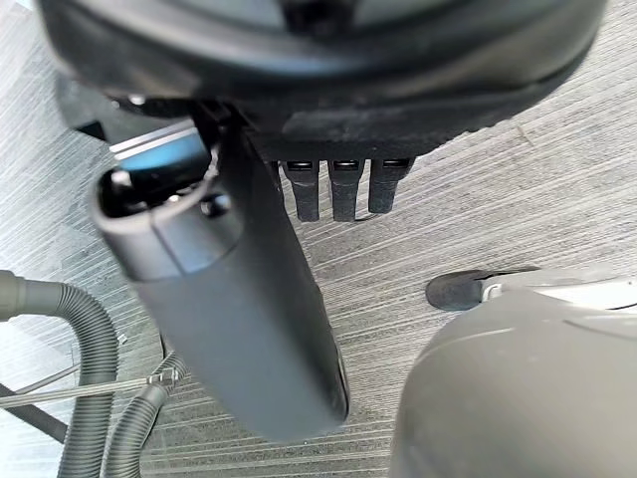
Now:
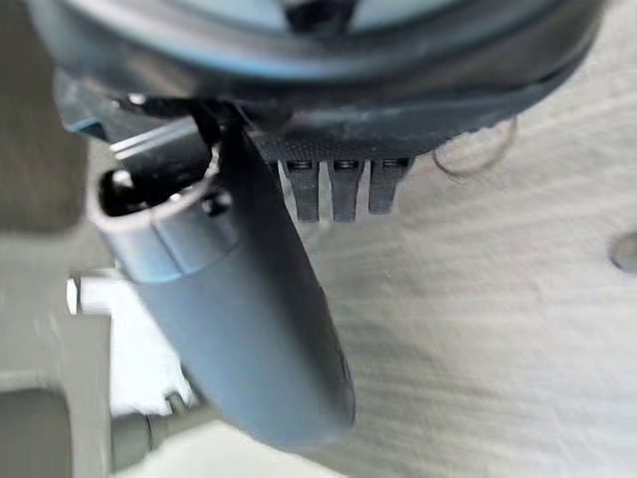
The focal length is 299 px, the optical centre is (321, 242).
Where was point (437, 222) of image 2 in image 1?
[345, 273]
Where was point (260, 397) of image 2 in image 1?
moved
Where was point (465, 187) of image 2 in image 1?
[365, 236]
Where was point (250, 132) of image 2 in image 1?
on the gripper
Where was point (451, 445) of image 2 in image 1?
out of view
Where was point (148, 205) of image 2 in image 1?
on the gripper
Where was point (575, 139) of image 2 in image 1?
[447, 187]
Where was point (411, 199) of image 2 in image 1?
[317, 252]
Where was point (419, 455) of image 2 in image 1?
out of view
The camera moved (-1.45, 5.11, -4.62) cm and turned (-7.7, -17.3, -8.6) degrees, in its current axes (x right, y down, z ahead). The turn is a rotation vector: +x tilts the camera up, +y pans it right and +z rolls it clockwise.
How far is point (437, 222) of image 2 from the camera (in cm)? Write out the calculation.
In image 1: (345, 273)
Lens distortion: small
With the camera's turn undone = (345, 273) rotated by (7.7, 17.3, 8.6) degrees = (438, 244)
Parallax in y = 244 - 222 = 22 px
Pixels from centre = 244 - 242 = 2 px
Depth = (focal length · move down - pixels from centre · move ahead) / parallax = (299 · 5.11 - 2 · (-4.62)) / 22 = (1527.89 - (-9.24)) / 22 = 1537.13 / 22 = 69.9 cm
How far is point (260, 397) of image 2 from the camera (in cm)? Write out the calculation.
In image 1: it moved, so can't triangulate
Depth ≈ 6.5 cm
